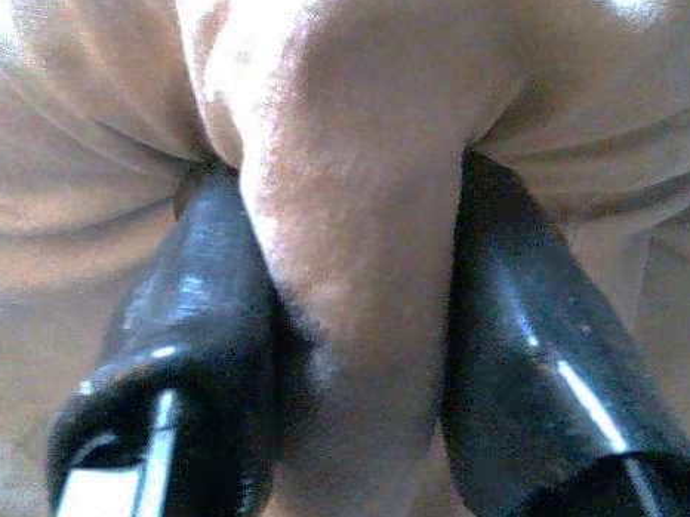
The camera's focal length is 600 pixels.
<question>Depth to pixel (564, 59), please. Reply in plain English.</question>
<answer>The distance from the camera to pixel (564, 59) is 6.3 cm.</answer>
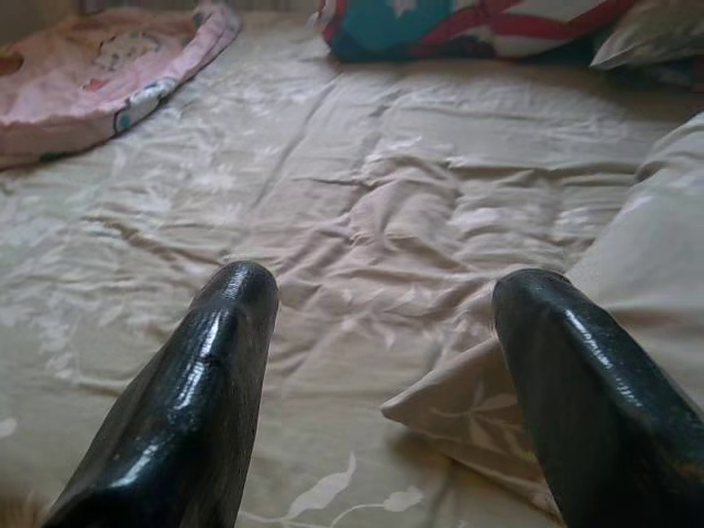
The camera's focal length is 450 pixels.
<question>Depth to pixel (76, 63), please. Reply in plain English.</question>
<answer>The distance from the camera to pixel (76, 63) is 108.0 cm.</answer>
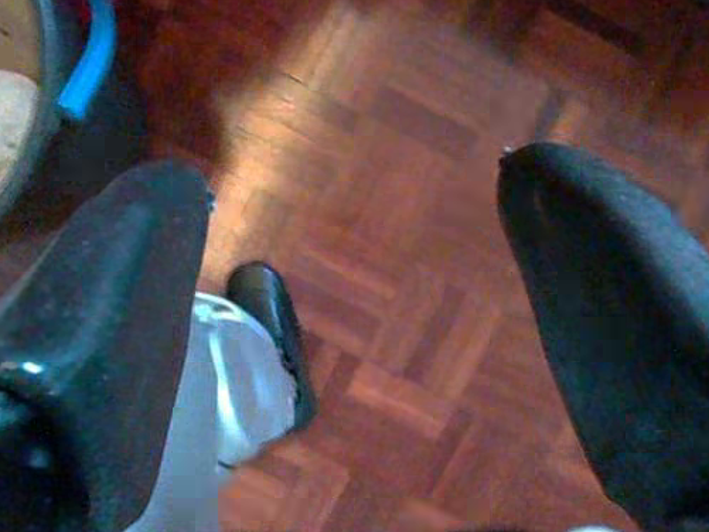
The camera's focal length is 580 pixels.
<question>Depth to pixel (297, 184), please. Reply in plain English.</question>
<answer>The distance from the camera to pixel (297, 184) is 62.3 cm.</answer>
